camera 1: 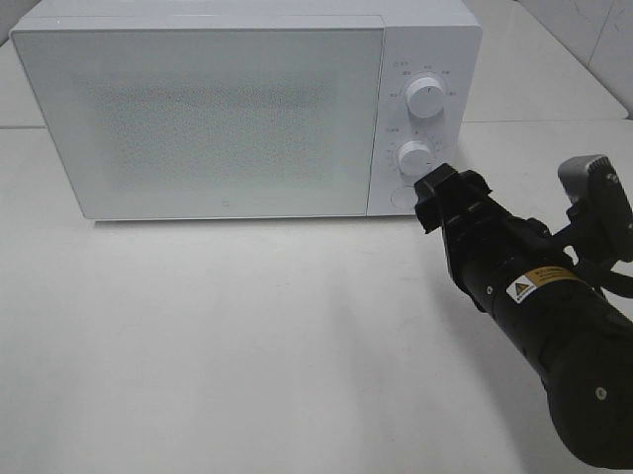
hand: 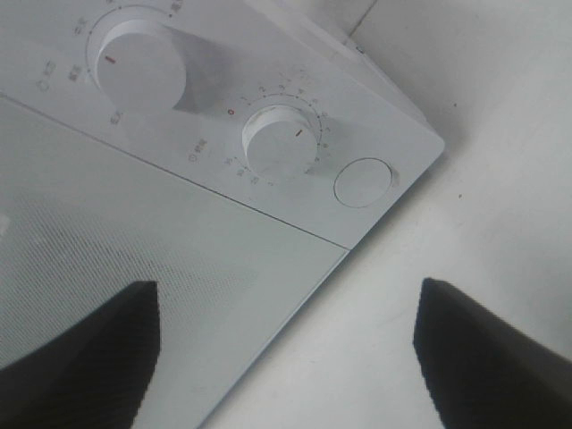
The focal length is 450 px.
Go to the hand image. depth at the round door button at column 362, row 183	26.3 centimeters
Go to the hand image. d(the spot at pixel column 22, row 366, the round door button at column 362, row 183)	21.0 centimeters
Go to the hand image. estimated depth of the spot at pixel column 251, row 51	20.7 centimeters
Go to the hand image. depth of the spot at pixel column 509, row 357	8.0 centimeters
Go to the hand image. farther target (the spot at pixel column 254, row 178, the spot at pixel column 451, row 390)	The spot at pixel column 254, row 178
